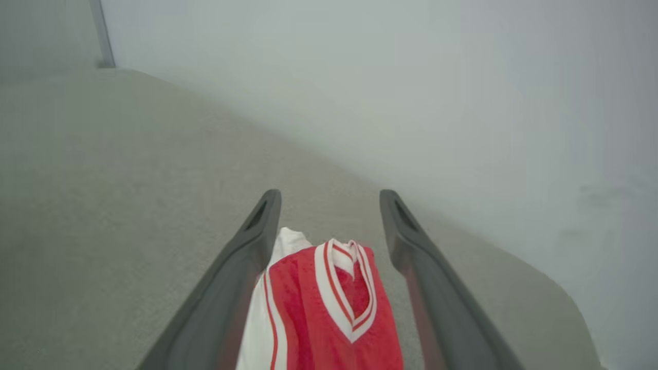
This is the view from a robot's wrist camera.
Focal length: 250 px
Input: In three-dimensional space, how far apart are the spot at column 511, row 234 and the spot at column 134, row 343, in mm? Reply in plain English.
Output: I get 677 mm.
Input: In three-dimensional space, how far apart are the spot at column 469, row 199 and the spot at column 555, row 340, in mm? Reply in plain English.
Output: I get 294 mm.
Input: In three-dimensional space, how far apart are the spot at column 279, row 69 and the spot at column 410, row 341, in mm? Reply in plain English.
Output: I get 587 mm.
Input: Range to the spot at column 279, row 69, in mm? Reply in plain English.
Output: Estimated at 595 mm.
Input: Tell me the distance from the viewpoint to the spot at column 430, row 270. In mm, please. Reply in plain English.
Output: Roughly 71 mm.
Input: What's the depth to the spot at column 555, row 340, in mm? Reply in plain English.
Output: Estimated at 321 mm.
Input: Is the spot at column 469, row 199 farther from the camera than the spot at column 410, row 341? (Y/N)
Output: Y.
